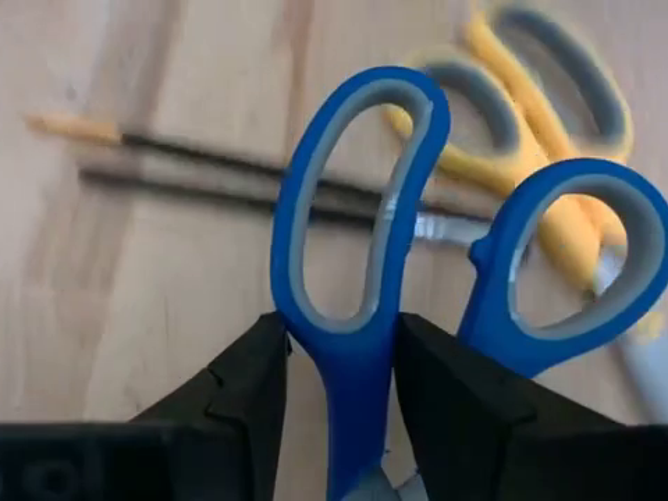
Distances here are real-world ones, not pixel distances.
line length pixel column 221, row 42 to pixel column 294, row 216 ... 3.6 in
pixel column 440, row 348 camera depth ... 3.4 in
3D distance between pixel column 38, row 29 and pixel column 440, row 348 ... 6.7 in
